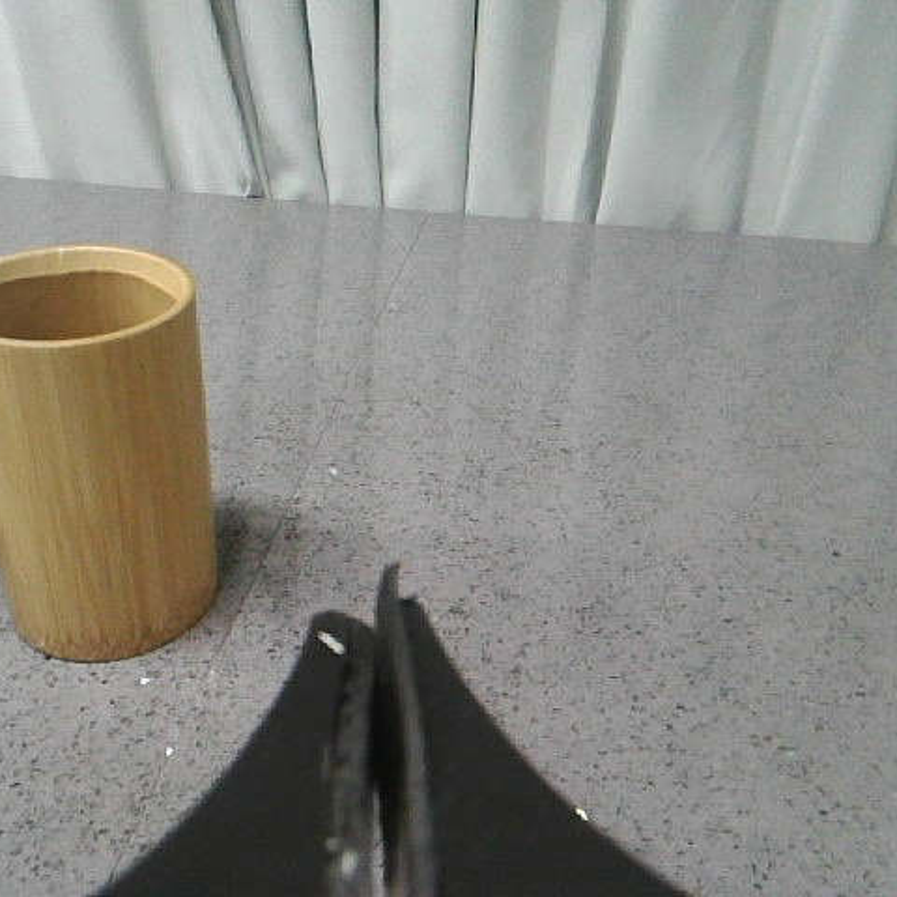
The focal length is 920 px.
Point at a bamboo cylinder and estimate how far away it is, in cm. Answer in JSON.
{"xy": [73, 346], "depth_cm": 27.4}
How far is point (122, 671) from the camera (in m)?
0.332
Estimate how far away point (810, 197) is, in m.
0.710
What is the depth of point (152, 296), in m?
0.335
